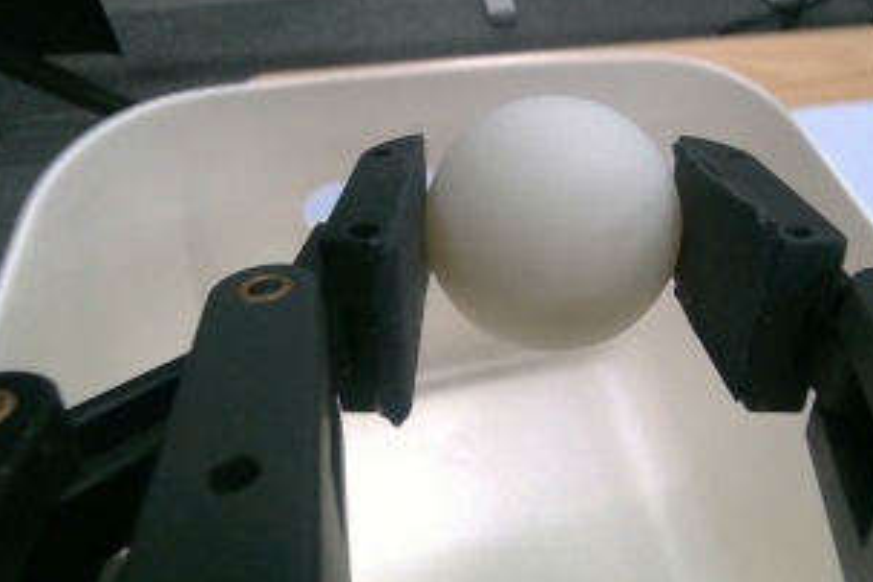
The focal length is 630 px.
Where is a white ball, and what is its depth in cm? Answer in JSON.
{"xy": [554, 200], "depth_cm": 10.2}
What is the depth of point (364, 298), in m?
0.083
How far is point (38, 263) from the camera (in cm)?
12.8
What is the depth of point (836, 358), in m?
0.079
